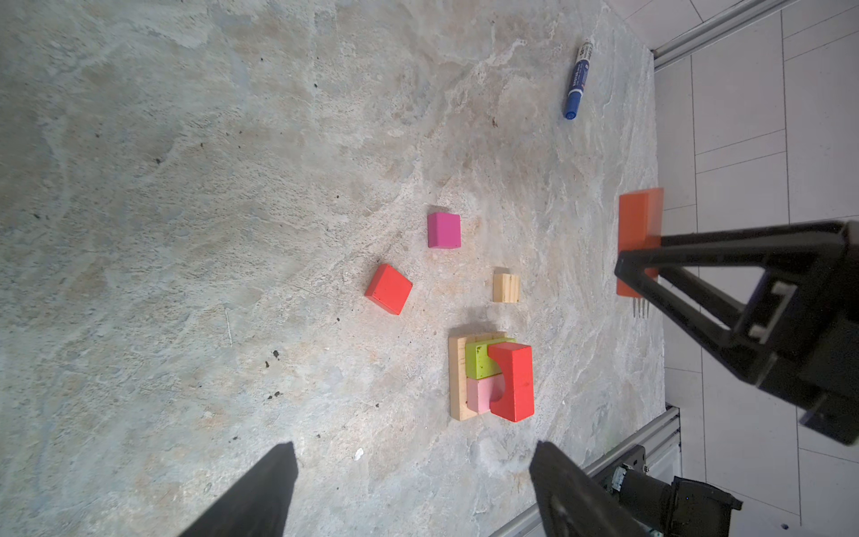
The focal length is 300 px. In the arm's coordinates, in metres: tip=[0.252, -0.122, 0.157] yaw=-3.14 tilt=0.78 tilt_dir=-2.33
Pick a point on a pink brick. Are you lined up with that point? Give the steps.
Pink brick: pixel (479, 395)
Spot straight below the gripper: (292, 375)
Offset right in the picture ≈ 0.162 m
Offset up in the picture ≈ -0.032 m
Picture right, in the arm's axes = (cos(yaw), sin(yaw)) = (cos(-3.14), sin(-3.14)) = (-1.000, -0.002)
Picture up, in the arm's axes = (-sin(yaw), cos(yaw)) = (0.002, -1.000)
Move = offset right · picture right + offset up · picture up = 0.162 · (-1.000, -0.002) + (-0.032) · (0.002, -1.000) = (-0.162, 0.032) m
Goal = tip + move = (0.252, -0.122) + (-0.162, 0.032) = (0.090, -0.090) m
Length of the move = √((-0.162)² + 0.032²) = 0.165 m
Lined up (within 0.02 m)? 0.165 ≥ 0.02, so no
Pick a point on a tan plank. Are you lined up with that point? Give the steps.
Tan plank: pixel (457, 381)
Spot straight below the gripper: (292, 375)
Offset right in the picture ≈ 0.150 m
Offset up in the picture ≈ -0.021 m
Picture right, in the arm's axes = (cos(yaw), sin(yaw)) = (cos(-3.14), sin(-3.14)) = (-1.000, -0.002)
Picture up, in the arm's axes = (-sin(yaw), cos(yaw)) = (0.002, -1.000)
Move = offset right · picture right + offset up · picture up = 0.150 · (-1.000, -0.002) + (-0.021) · (0.002, -1.000) = (-0.150, 0.021) m
Goal = tip + move = (0.252, -0.122) + (-0.150, 0.021) = (0.102, -0.101) m
Length of the move = √((-0.150)² + 0.021²) = 0.151 m
Lined up (within 0.02 m)? 0.151 ≥ 0.02, so no
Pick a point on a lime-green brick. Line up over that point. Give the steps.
Lime-green brick: pixel (477, 363)
Spot straight below the gripper: (292, 375)
Offset right in the picture ≈ 0.159 m
Offset up in the picture ≈ -0.004 m
Picture right, in the arm's axes = (cos(yaw), sin(yaw)) = (cos(-3.14), sin(-3.14)) = (-1.000, -0.002)
Picture up, in the arm's axes = (-sin(yaw), cos(yaw)) = (0.002, -1.000)
Move = offset right · picture right + offset up · picture up = 0.159 · (-1.000, -0.002) + (-0.004) · (0.002, -1.000) = (-0.159, 0.004) m
Goal = tip + move = (0.252, -0.122) + (-0.159, 0.004) = (0.093, -0.118) m
Length of the move = √((-0.159)² + 0.004²) = 0.159 m
Lined up to begin with (within 0.02 m)? 0.159 ≥ 0.02, so no
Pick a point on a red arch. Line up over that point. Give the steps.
Red arch: pixel (511, 381)
Spot straight below the gripper: (292, 375)
Offset right in the picture ≈ 0.172 m
Offset up in the picture ≈ -0.016 m
Picture right, in the arm's axes = (cos(yaw), sin(yaw)) = (cos(-3.14), sin(-3.14)) = (-1.000, -0.002)
Picture up, in the arm's axes = (-sin(yaw), cos(yaw)) = (0.002, -1.000)
Move = offset right · picture right + offset up · picture up = 0.172 · (-1.000, -0.002) + (-0.016) · (0.002, -1.000) = (-0.172, 0.016) m
Goal = tip + move = (0.252, -0.122) + (-0.172, 0.016) = (0.080, -0.106) m
Length of the move = √((-0.172)² + 0.016²) = 0.173 m
Lined up to begin with (within 0.02 m)? 0.173 ≥ 0.02, so no
